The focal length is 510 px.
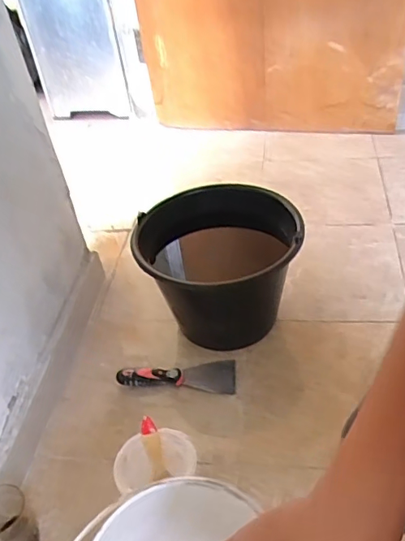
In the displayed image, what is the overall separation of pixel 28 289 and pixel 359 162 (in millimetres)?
859

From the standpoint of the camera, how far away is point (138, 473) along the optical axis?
2.032 feet

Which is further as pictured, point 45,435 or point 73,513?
point 45,435

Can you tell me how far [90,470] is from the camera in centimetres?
73.5

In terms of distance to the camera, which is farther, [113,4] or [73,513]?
[113,4]

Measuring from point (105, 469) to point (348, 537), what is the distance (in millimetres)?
520

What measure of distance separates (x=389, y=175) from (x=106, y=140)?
941mm

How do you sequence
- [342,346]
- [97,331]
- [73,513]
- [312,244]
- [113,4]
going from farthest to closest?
1. [113,4]
2. [312,244]
3. [97,331]
4. [342,346]
5. [73,513]

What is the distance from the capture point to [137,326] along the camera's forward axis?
95.7cm

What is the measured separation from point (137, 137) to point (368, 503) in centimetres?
148.5

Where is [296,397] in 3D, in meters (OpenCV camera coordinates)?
(0.150, 0.203, 0.791)

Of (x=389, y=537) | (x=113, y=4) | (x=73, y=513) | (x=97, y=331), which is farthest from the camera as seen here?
(x=113, y=4)

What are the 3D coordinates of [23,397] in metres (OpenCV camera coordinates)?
(-0.266, 0.191, 0.764)

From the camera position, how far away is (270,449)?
72.7 cm

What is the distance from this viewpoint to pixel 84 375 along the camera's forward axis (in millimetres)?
865

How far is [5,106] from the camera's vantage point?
29.44 inches

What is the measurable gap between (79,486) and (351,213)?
2.556 feet

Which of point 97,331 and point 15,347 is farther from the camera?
point 97,331

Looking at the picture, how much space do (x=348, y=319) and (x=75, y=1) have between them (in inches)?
49.95

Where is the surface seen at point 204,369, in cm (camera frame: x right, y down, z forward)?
(0.3, 16.7, 84.8)

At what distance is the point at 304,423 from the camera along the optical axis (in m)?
0.753

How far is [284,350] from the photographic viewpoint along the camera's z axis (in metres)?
0.863

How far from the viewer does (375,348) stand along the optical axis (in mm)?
837
